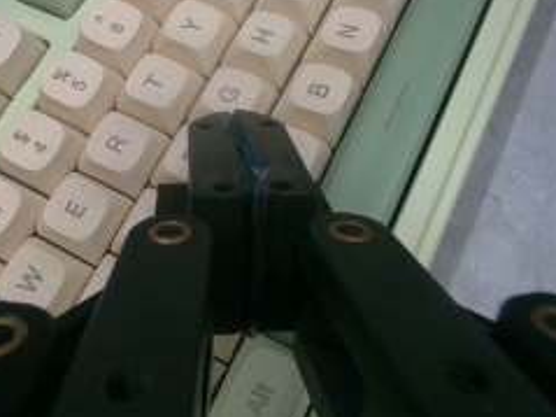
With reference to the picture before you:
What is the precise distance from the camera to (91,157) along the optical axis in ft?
0.380

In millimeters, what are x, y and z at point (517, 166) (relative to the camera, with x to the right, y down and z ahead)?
(64, -12, 147)

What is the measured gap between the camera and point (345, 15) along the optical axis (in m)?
0.131

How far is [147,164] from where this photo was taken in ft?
0.390

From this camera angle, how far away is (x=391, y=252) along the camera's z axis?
0.076 metres

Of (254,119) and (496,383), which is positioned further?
(254,119)

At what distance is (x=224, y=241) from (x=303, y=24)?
74 millimetres

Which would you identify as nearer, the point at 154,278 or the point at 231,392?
the point at 154,278

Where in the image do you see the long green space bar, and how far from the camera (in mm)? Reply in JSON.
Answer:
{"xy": [410, 85], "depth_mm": 124}

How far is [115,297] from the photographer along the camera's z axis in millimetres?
63

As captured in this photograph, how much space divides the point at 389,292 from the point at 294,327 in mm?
27

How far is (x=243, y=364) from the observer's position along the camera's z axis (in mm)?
104

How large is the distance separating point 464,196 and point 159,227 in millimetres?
96

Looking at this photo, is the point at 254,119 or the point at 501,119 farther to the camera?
the point at 501,119

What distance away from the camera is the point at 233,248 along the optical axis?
0.085 m

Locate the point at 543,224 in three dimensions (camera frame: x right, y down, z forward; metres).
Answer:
(0.068, 0.004, 0.141)

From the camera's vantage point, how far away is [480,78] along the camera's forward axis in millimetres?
133
